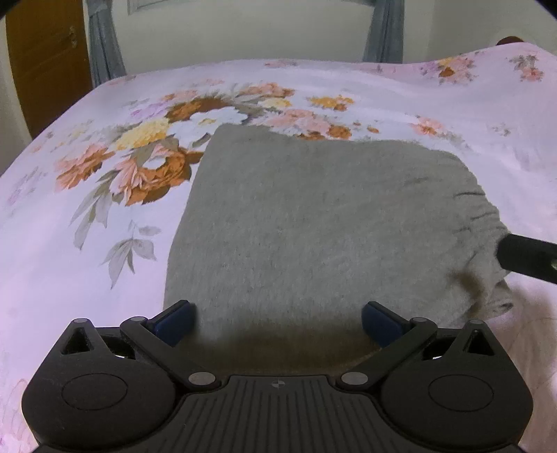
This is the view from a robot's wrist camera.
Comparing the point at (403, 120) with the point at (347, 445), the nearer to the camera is the point at (347, 445).
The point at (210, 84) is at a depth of 57.2 cm.
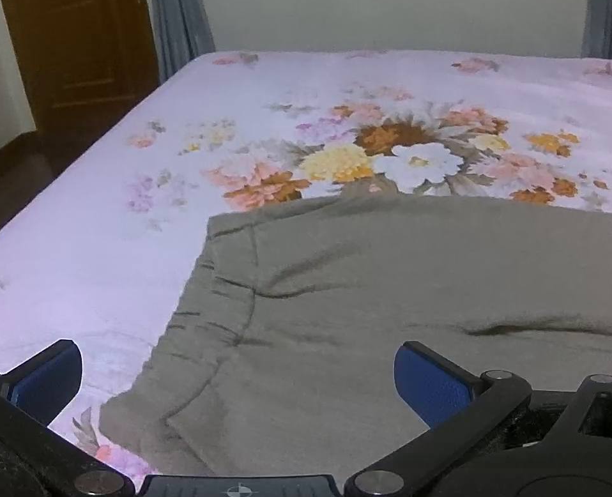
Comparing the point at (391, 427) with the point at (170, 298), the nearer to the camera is the point at (391, 427).
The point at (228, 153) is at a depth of 72.1 cm.
